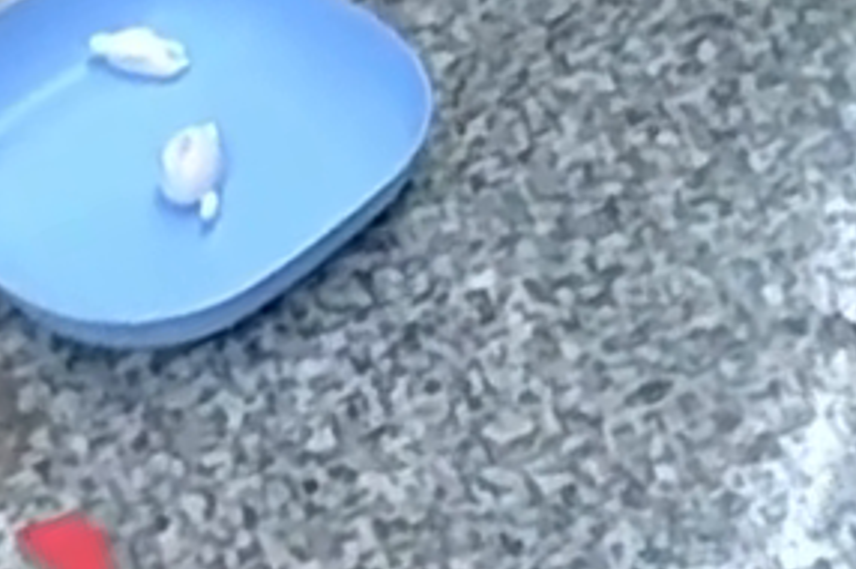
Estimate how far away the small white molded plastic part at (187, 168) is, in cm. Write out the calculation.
Edge pixels: (213, 122), (205, 226)
Actual size ≈ 2.9 cm
Size in the image = sqrt((213 - 205)^2 + (226 - 122)^2) = 104 px
Focal length ≈ 1900 px
Distance from the camera = focal length * actual size / size in the image = 1900 * 2.9 / 104 = 53.0 cm
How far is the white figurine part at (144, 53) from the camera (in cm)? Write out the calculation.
Edge pixels: (88, 48), (189, 57)
Actual size ≈ 3.0 cm
Size in the image = sqrt((189 - 88)^2 + (57 - 48)^2) = 101 px
Distance from the camera = focal length * actual size / size in the image = 1900 * 3.0 / 101 = 56.4 cm
